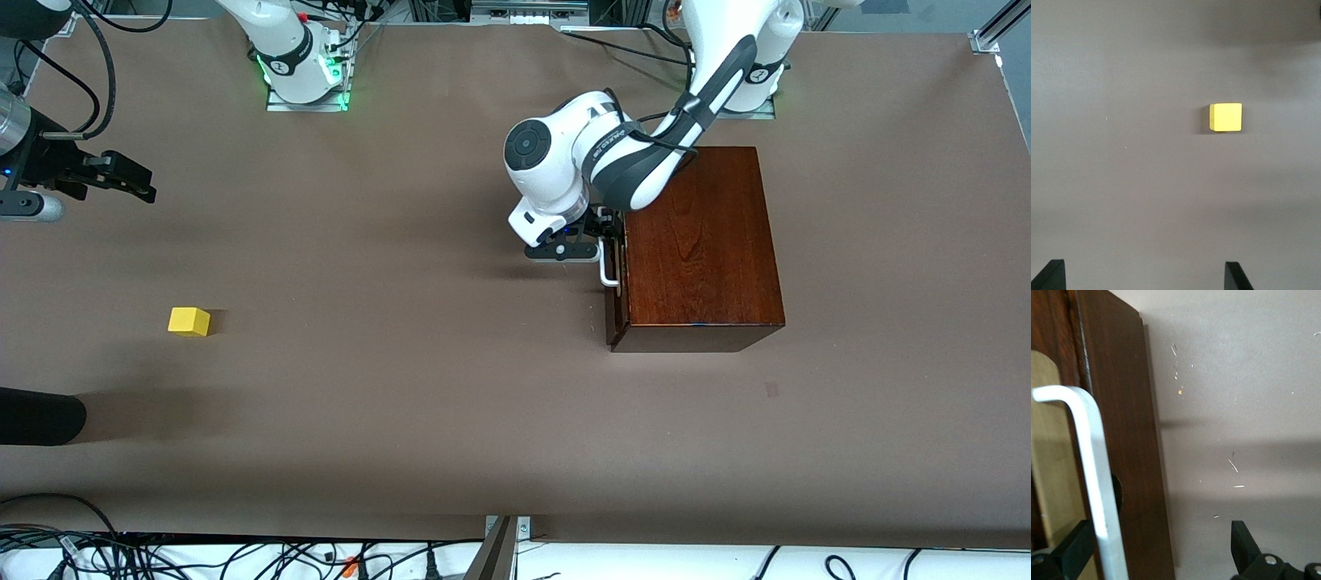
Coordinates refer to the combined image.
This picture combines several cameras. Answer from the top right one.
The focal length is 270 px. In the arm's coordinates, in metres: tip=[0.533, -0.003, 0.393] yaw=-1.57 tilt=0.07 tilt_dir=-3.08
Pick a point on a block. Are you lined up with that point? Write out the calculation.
Block: at (1226, 117)
Spot straight below the gripper: (1157, 163)
Offset right in the picture ≈ 0.127 m
Offset up in the picture ≈ 0.089 m
Picture right, in the arm's axes = (cos(yaw), sin(yaw)) = (cos(-1.57), sin(-1.57)) = (0.001, -1.000)
Picture up, in the arm's axes = (-sin(yaw), cos(yaw)) = (1.000, 0.001)
Move = offset right * picture right + offset up * picture up = 0.127 * (0.001, -1.000) + 0.089 * (1.000, 0.001) = (0.089, -0.127) m
Target = tip + move = (0.533, -0.003) + (0.089, -0.127) = (0.622, -0.130) m
Distance to move = sqrt(0.089^2 + (-0.127)^2) = 0.155 m
Lined up (within 0.02 m)? 0.155 >= 0.02, so no
